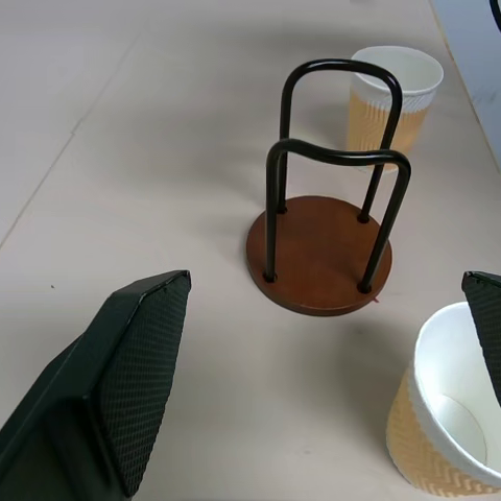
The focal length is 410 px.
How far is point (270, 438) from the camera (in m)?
0.221
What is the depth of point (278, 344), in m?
0.255
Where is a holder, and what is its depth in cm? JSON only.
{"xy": [320, 237], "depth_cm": 30.2}
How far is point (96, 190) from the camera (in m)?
0.335
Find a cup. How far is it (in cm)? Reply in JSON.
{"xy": [453, 444], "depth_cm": 14.3}
